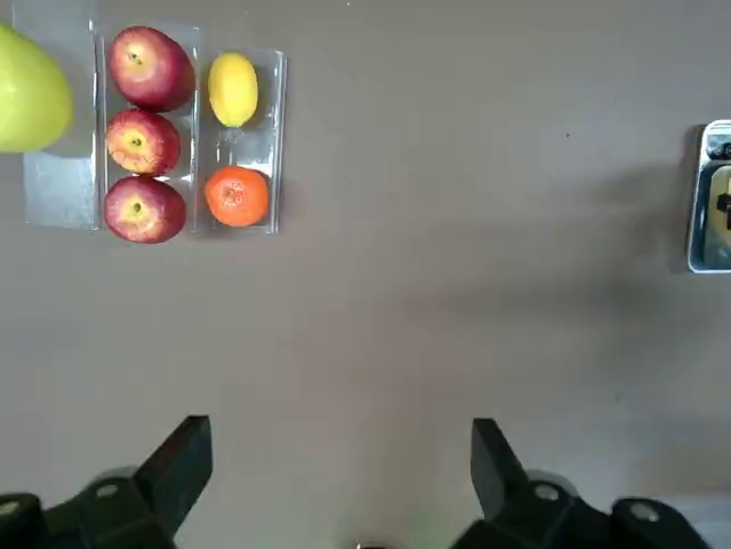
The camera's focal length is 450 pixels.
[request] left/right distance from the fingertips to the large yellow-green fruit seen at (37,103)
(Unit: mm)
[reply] 295 left
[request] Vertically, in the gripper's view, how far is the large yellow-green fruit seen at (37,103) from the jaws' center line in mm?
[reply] 179 up
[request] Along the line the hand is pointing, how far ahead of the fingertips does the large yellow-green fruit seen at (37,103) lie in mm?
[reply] 261
